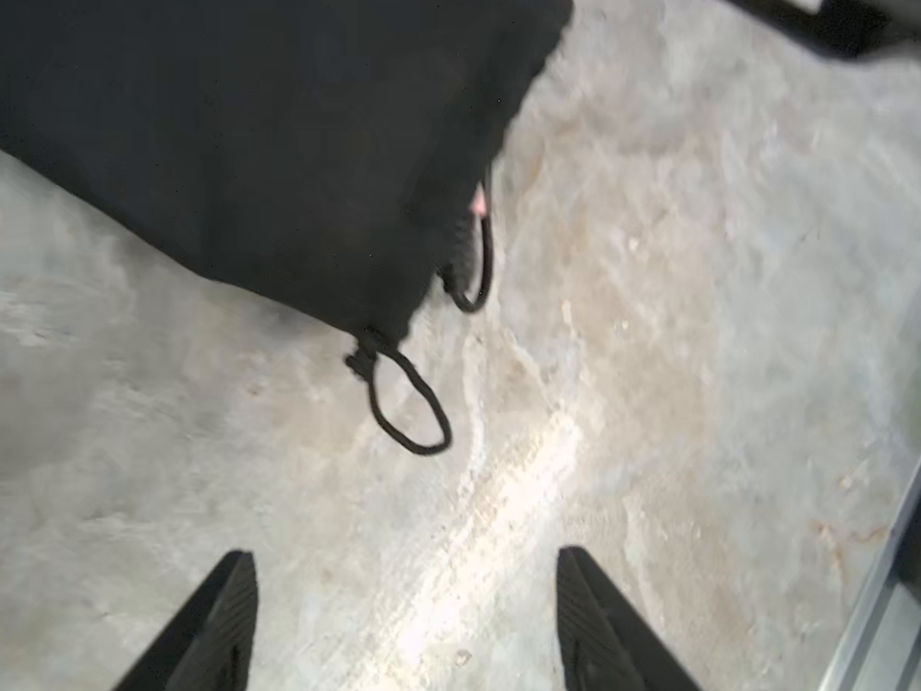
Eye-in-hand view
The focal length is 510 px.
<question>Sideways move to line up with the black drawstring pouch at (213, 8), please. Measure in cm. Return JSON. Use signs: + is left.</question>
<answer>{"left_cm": 6.8}</answer>
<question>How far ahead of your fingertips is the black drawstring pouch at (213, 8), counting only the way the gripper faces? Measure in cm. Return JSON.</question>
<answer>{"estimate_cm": 13.8}</answer>
